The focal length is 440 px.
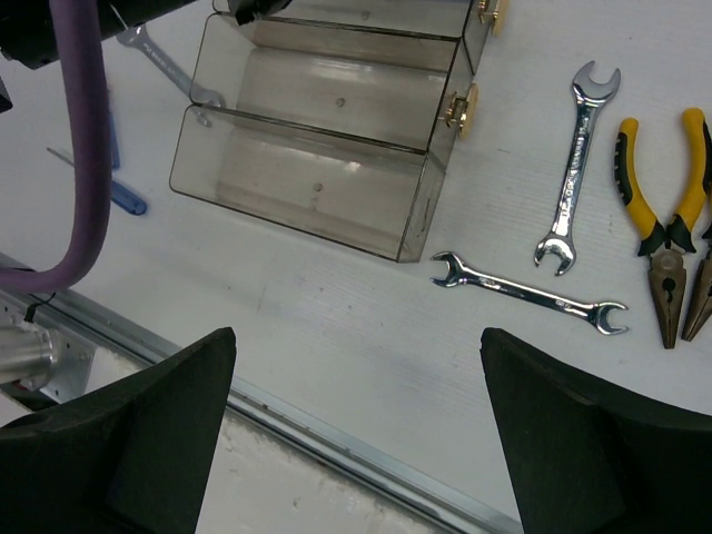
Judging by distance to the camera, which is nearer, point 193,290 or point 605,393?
point 605,393

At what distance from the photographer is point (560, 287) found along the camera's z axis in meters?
0.325

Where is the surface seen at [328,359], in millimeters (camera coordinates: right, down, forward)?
(-29, 81, 394)

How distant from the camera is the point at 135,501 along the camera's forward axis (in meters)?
0.084

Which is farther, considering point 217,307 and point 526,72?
point 217,307

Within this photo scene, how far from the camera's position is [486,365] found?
0.142 meters

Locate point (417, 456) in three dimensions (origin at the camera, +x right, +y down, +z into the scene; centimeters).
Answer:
(4.7, 15.6, 36.5)

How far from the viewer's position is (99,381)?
486mm

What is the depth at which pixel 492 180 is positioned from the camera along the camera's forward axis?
1.125 ft

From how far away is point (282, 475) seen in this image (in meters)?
0.405

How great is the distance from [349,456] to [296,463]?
2.08 inches

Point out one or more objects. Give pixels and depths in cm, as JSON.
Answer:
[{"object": "metal rail", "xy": [334, 445], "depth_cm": 39.2}, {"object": "trays", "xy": [312, 178], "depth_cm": 39.9}, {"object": "blue-handled screwdriver", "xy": [120, 191], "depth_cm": 47.3}]

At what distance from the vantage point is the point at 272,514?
0.408m

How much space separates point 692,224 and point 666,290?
0.155ft

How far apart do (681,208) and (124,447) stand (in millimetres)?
343

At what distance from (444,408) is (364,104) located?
267 millimetres

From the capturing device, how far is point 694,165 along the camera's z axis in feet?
0.951

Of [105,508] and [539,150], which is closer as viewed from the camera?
[105,508]
